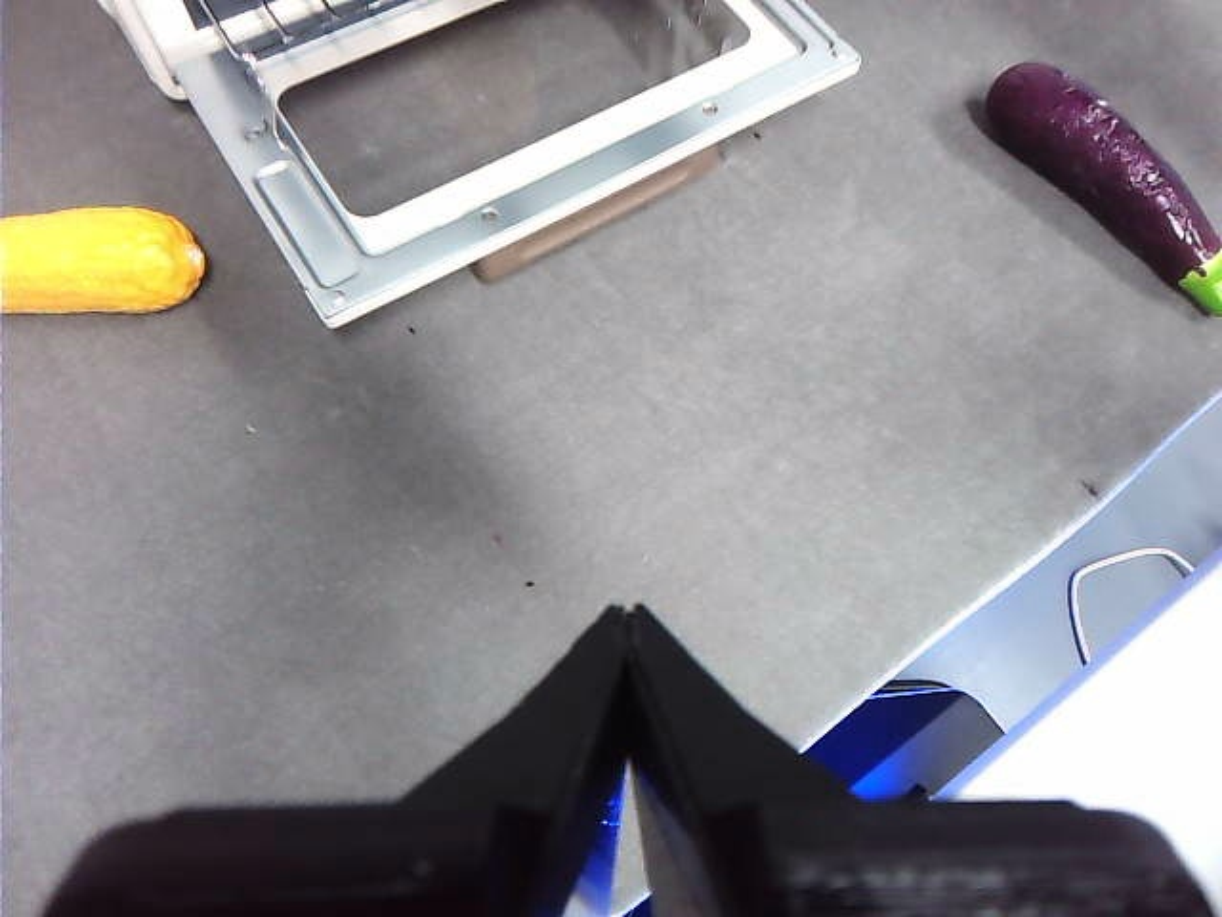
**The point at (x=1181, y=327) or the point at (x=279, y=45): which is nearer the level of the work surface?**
The point at (x=1181, y=327).

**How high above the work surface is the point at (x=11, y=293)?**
2.5 cm.

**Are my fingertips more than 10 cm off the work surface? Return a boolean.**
True.

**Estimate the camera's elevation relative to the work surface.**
37.3 cm.

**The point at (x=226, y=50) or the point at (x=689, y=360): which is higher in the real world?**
The point at (x=226, y=50).

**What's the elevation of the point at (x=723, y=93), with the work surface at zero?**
4.7 cm.

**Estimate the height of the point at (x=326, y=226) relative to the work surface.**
4.7 cm.

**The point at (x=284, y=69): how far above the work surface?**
3.8 cm.

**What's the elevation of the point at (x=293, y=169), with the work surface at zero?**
4.3 cm.

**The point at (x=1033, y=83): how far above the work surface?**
3.3 cm.

